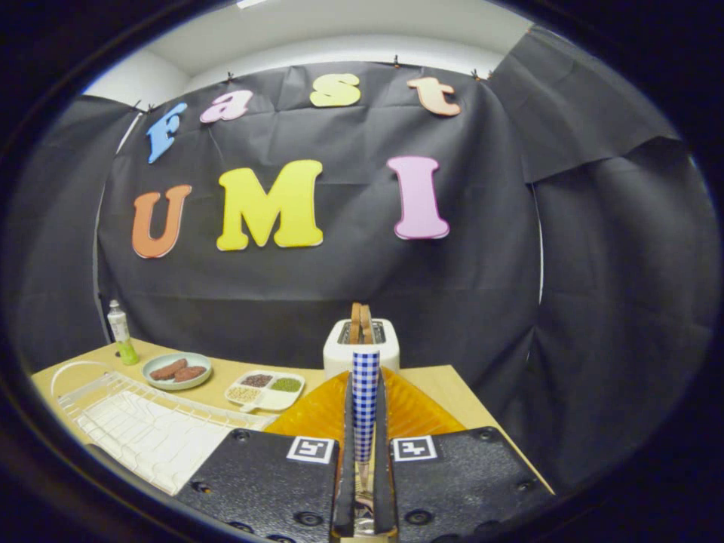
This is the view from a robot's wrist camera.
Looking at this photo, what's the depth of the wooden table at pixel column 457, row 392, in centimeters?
45.6 centimeters
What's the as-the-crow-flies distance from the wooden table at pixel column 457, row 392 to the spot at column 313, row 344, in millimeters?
432 millimeters
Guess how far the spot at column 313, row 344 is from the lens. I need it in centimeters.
68.2 centimeters
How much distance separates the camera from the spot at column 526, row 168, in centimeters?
67.1 centimeters
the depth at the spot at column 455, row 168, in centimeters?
69.5 centimeters
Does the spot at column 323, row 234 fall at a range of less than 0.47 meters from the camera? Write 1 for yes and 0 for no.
0
